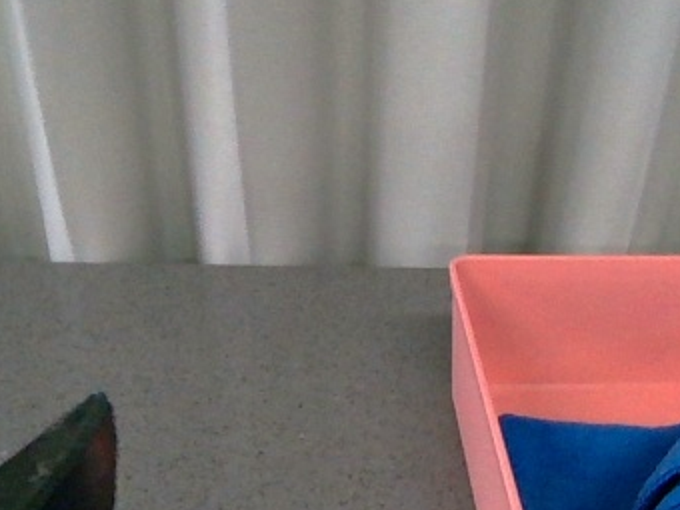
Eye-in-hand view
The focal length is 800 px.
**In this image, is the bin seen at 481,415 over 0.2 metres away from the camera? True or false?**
true

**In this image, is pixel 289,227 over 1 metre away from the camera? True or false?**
false

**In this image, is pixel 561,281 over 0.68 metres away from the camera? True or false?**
false

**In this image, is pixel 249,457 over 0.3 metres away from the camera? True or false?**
true

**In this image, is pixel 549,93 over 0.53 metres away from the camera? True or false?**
true

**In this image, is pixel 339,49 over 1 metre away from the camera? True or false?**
false

